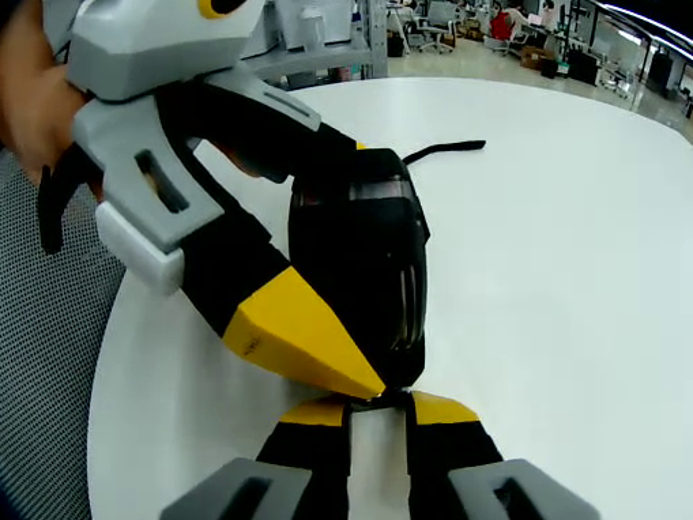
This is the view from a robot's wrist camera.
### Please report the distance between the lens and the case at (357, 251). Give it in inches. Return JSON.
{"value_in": 3.4}

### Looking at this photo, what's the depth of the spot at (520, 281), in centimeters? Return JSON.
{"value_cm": 15.0}

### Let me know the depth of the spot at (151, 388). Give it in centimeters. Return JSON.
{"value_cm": 13.6}

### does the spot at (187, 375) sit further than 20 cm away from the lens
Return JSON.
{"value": false}

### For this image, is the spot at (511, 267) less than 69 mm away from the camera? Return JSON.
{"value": false}

